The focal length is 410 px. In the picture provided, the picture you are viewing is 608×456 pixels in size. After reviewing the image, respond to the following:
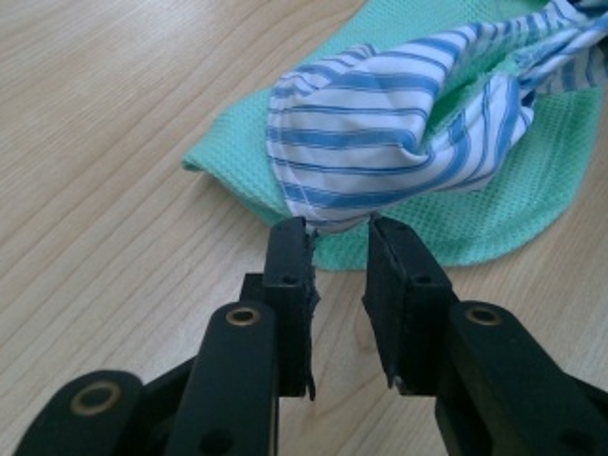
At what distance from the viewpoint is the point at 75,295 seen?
0.15 metres

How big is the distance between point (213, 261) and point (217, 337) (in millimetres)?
92

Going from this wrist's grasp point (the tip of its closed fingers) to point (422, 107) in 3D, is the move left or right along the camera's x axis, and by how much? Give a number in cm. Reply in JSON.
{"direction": "right", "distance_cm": 2.0}

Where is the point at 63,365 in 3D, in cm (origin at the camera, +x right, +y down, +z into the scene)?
(-8.3, 4.7, 13.8)

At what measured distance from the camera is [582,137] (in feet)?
0.58

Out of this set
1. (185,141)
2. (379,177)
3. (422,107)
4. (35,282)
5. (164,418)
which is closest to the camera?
(164,418)

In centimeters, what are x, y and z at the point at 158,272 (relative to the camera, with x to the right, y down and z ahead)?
(-5.5, 1.7, 15.3)

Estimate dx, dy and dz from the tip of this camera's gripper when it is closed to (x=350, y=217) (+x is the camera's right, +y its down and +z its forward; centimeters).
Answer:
(0.6, -0.9, 0.5)

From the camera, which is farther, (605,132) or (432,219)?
(605,132)

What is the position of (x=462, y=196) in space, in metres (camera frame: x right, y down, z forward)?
(0.063, -0.012, 0.165)

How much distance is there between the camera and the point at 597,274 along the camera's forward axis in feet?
0.52

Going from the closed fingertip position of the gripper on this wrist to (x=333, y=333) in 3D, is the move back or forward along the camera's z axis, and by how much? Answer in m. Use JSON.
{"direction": "forward", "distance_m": 0.033}

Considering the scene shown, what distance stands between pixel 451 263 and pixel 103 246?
132 mm

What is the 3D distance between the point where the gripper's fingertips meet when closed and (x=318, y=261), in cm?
4.1

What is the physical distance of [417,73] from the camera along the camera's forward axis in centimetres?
9.8

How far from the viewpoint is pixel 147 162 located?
6.71 inches

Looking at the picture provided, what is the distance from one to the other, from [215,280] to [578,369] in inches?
5.22

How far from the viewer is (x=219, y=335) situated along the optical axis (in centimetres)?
6.6

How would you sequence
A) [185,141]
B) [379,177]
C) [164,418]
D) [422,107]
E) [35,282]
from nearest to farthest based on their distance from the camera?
1. [164,418]
2. [422,107]
3. [379,177]
4. [35,282]
5. [185,141]

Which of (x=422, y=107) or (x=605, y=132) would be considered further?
(x=605, y=132)

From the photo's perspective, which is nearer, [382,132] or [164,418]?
[164,418]

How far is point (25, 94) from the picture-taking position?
181 millimetres

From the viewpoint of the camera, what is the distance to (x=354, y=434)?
0.13 metres

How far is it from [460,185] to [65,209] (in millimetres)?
145

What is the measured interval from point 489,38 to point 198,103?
0.12m

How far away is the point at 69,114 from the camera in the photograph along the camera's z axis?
178 millimetres

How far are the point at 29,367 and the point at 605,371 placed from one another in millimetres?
200
